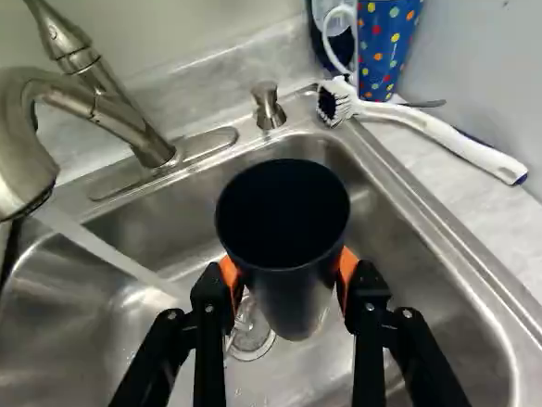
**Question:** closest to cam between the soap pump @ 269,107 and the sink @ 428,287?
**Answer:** sink

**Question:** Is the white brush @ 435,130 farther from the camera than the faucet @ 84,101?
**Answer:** Yes

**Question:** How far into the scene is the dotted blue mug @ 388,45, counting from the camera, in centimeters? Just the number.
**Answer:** 28.4

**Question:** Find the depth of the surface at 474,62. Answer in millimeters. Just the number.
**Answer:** 242

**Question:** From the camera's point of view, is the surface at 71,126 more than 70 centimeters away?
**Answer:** No

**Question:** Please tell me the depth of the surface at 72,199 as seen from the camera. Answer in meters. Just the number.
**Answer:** 0.389

